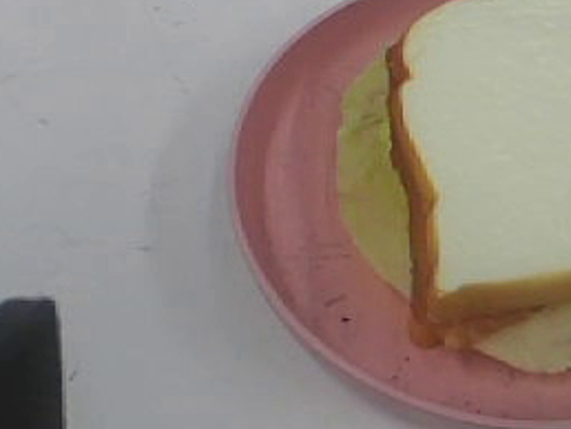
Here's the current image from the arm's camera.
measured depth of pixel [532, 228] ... 14.0 inches
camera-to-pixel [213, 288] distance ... 16.2 inches
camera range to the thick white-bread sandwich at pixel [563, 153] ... 14.6 inches
